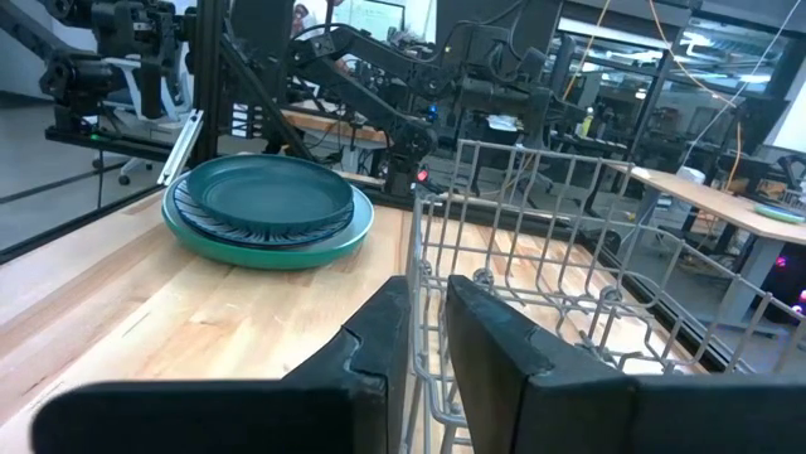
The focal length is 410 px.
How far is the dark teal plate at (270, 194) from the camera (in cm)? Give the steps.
True size: about 19.1 cm
Edge pixels: (190, 195), (351, 195)
Size in the image = 351 - 190 = 161 px
Distance from the camera = focal length * true size / size in the image = 410 * 19.1 / 161 = 48.6 cm
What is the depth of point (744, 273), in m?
2.558
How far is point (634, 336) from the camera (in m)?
0.449
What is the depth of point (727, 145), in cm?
354.1
